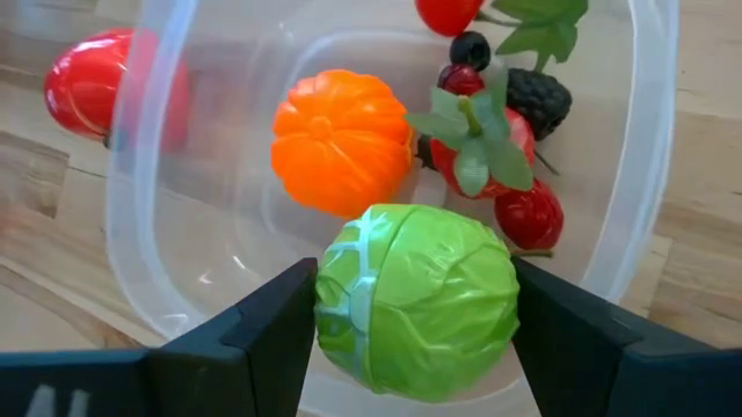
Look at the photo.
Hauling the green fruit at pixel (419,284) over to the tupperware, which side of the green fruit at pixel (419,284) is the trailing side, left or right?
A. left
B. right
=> B.
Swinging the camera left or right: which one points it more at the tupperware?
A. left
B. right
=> A.
